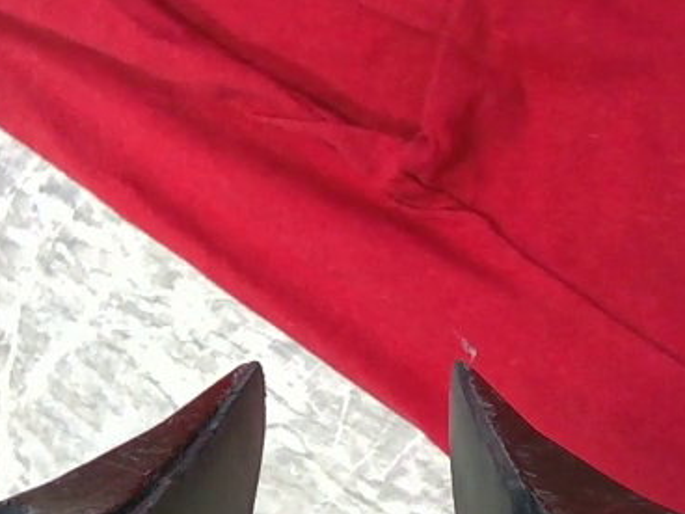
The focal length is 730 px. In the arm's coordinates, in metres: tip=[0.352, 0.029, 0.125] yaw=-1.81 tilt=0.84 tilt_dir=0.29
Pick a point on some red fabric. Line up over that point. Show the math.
Red fabric: at (594, 123)
Spot straight below the gripper: (511, 306)
Gap right in the picture ≈ 0.022 m
Gap up in the picture ≈ 0.055 m
Picture right, in the arm's axes = (cos(yaw), sin(yaw)) = (cos(-1.81), sin(-1.81)) = (-0.237, -0.972)
Picture up, in the arm's axes = (-sin(yaw), cos(yaw)) = (0.972, -0.237)
Move = gap right * picture right + gap up * picture up = 0.022 * (-0.237, -0.972) + 0.055 * (0.972, -0.237) = (0.048, -0.034) m
New position = tip + move = (0.352, 0.029) + (0.048, -0.034) = (0.400, -0.005) m
Length of the move = sqrt(0.048^2 + (-0.034)^2) = 0.059 m
Lined up before moving (within 0.02 m)? 0.059 >= 0.02, so no
